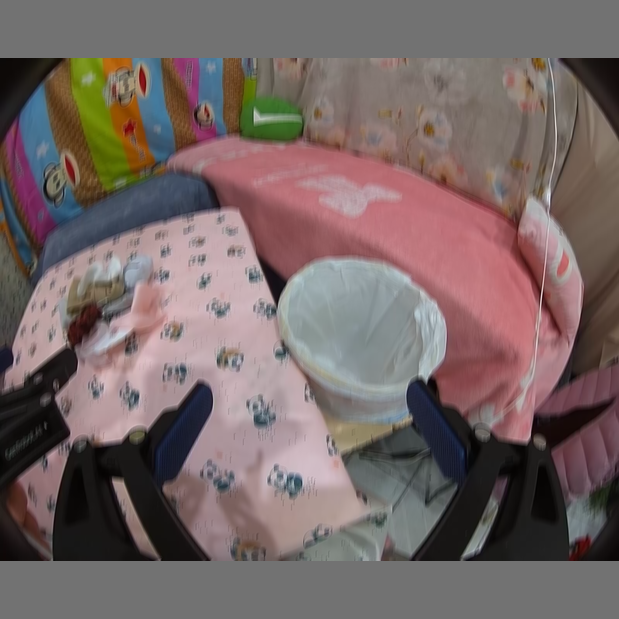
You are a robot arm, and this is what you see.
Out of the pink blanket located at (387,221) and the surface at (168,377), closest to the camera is the surface at (168,377).
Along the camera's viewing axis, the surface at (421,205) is twenty-two inches out.
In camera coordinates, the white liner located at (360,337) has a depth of twenty-one inches.
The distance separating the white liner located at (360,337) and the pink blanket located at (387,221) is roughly ten inches.
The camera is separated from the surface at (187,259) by sixteen inches.
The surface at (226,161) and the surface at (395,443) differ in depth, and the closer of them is the surface at (226,161).
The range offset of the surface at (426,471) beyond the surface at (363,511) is twenty-five inches.
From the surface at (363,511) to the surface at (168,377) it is eleven inches.
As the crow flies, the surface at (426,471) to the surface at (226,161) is fifty-nine inches.
